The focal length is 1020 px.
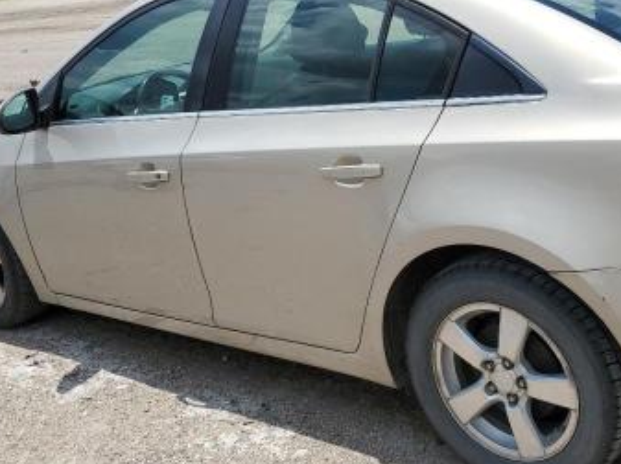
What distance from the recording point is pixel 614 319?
2579 mm

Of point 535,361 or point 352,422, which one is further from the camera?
point 352,422

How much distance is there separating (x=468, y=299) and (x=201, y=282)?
1191mm

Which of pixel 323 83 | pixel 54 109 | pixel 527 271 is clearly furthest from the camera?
pixel 54 109

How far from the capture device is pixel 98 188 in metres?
3.99

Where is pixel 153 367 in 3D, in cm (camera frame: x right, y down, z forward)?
(-65, 57, 436)

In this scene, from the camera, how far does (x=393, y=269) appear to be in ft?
9.91

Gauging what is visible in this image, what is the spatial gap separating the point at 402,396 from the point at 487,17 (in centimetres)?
152

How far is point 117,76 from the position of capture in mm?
4170

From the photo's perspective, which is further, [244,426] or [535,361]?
[244,426]

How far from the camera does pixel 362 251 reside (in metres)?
3.10

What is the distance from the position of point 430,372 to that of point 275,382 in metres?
1.11

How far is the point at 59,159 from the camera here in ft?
13.7

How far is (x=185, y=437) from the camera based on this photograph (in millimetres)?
3733

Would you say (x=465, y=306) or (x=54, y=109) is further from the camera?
(x=54, y=109)

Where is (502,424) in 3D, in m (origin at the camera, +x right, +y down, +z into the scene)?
(0.58, 0.58, 3.04)

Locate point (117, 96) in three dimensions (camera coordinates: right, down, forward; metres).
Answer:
(-0.77, -0.54, 4.12)

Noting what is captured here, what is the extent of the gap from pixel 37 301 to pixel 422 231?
2.57 metres

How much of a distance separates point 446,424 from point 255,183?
3.25 ft

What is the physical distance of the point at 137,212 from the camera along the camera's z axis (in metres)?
3.85

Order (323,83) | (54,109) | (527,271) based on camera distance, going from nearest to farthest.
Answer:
1. (527,271)
2. (323,83)
3. (54,109)

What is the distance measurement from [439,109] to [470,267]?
0.47m

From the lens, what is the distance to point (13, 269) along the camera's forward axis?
4741 millimetres
